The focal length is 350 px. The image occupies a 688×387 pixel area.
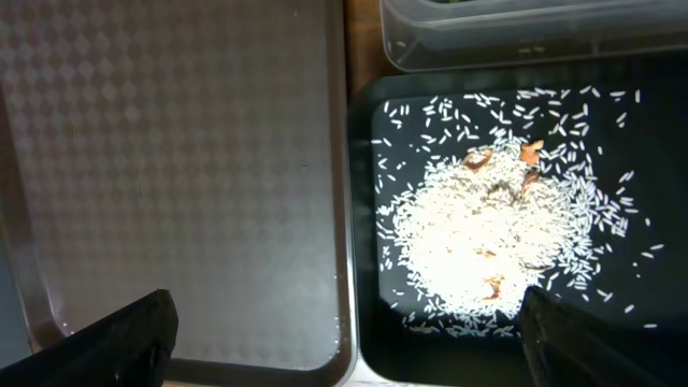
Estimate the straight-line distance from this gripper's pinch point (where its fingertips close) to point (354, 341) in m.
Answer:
0.179

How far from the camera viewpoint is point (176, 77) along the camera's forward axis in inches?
9.91

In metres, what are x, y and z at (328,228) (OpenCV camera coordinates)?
(-0.009, 0.026, 0.251)

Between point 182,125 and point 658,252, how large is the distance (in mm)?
327

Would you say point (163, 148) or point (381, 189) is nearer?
point (381, 189)

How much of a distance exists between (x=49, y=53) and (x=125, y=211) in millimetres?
134

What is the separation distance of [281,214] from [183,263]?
0.318 ft

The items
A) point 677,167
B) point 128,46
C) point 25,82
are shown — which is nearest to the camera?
point 677,167

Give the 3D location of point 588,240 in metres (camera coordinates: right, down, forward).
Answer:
(0.156, 0.031, 0.218)

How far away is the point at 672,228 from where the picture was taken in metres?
0.208

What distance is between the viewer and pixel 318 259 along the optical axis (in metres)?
0.257

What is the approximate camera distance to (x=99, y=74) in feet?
0.864

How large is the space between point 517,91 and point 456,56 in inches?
1.69

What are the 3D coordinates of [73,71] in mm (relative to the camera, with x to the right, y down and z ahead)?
(-207, -93, 267)

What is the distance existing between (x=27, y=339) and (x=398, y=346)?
352mm

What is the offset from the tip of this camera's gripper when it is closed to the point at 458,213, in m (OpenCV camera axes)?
(0.078, -0.021, 0.135)

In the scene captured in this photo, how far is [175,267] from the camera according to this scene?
28.3 centimetres

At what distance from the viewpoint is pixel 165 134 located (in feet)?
0.860

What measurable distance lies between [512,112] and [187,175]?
0.231 metres

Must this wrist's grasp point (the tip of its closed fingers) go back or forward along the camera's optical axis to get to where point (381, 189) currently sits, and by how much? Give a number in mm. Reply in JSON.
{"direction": "forward", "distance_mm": 144}

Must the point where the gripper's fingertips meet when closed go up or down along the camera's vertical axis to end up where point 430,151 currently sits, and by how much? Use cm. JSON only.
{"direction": "up", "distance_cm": 6.1}

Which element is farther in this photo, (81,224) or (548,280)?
(81,224)

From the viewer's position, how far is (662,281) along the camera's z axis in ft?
0.703

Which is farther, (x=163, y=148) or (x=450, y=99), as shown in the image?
(x=163, y=148)

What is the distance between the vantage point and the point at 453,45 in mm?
208

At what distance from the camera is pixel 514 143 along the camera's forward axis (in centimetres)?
21.6

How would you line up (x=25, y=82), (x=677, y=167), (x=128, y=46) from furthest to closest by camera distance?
(x=25, y=82) → (x=128, y=46) → (x=677, y=167)
